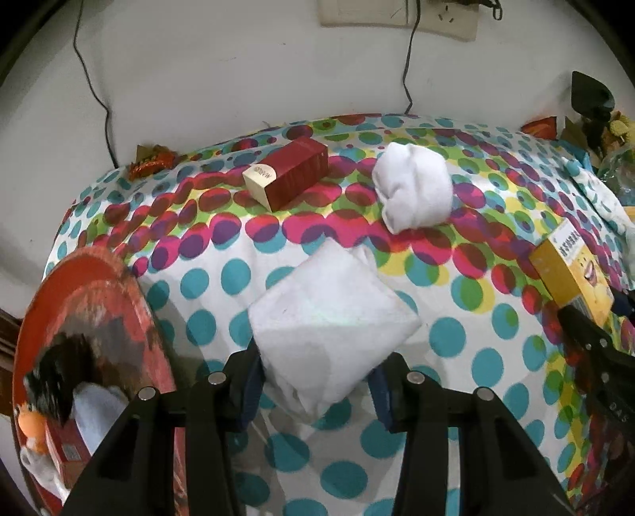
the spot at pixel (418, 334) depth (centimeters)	13
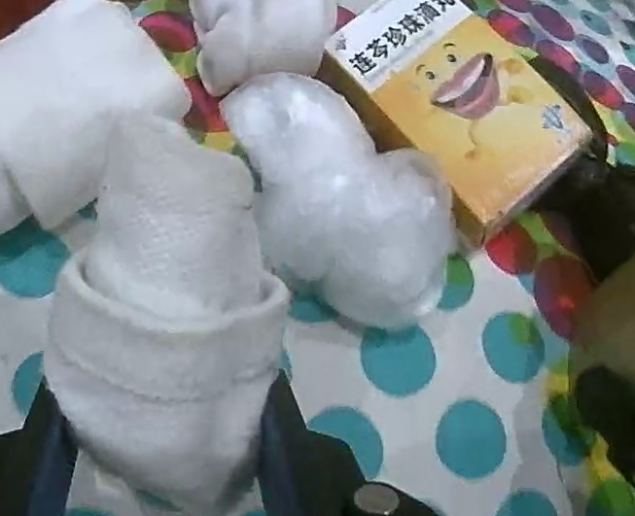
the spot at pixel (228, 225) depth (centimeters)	10
